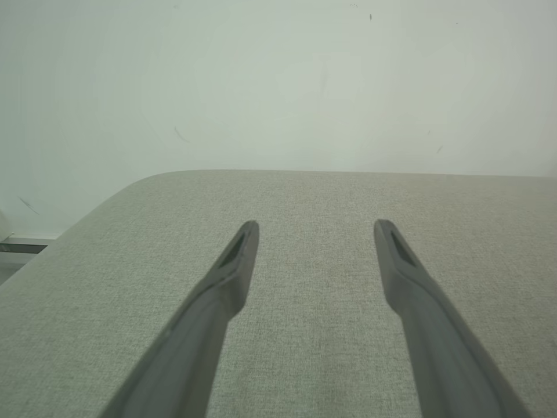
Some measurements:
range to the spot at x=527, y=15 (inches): 18.6
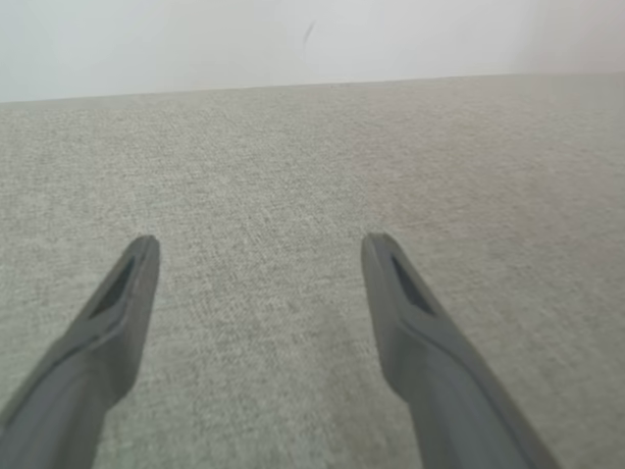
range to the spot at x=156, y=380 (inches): 4.1
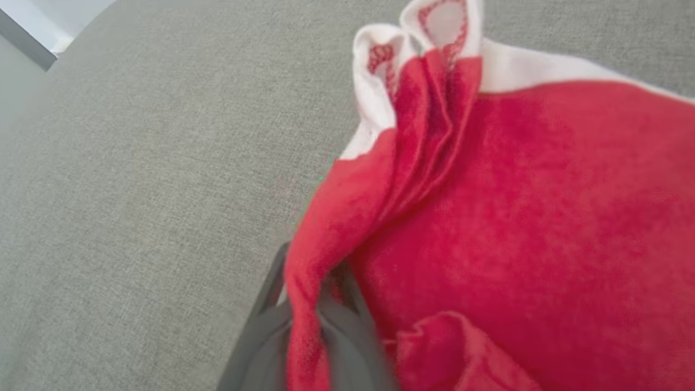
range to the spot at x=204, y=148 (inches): 8.7
